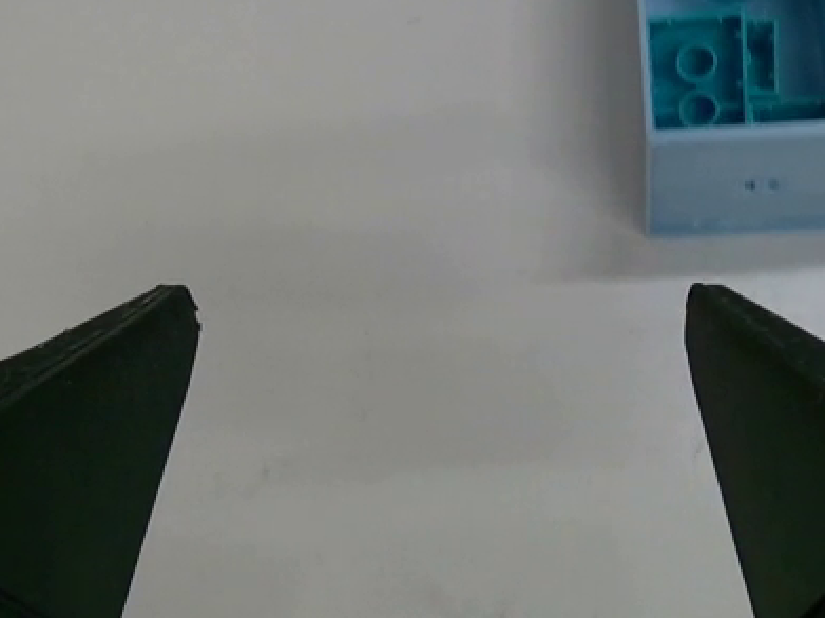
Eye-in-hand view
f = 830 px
Operator: How far are the fingers' ends from the light blue end bin at (800,157)? In mm, please. Leave out the unit.
Robot: 144
